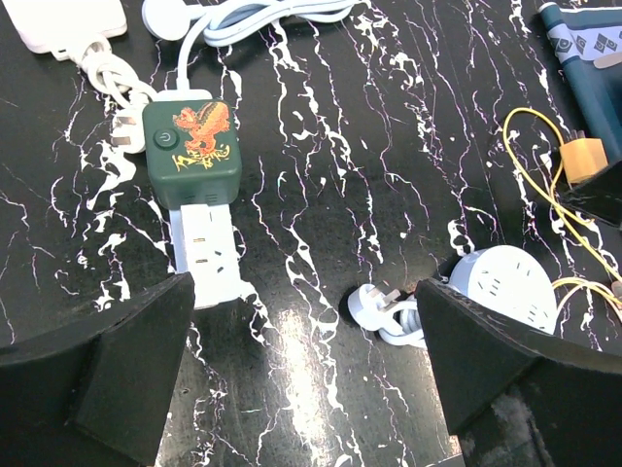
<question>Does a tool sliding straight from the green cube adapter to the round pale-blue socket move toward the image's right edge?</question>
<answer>Yes.</answer>
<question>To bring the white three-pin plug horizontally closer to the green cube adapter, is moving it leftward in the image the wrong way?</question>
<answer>No.</answer>
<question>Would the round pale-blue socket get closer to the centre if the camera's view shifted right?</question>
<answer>Yes.</answer>
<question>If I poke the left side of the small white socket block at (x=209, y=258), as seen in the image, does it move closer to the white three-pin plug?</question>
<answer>Yes.</answer>
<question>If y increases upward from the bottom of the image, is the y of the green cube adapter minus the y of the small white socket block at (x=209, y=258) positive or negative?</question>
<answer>Positive.</answer>
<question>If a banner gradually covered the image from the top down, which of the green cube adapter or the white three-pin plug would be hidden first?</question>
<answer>The green cube adapter.</answer>
